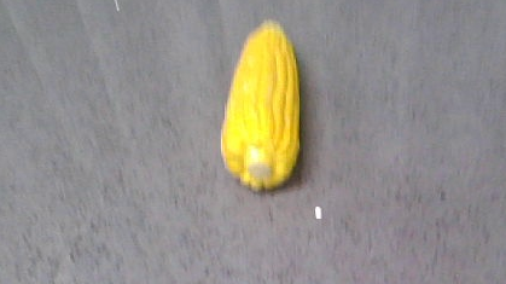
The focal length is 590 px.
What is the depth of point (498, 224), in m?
0.37
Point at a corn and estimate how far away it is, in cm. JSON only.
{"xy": [260, 132], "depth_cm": 37.1}
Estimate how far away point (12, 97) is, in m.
0.47
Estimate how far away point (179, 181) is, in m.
0.41
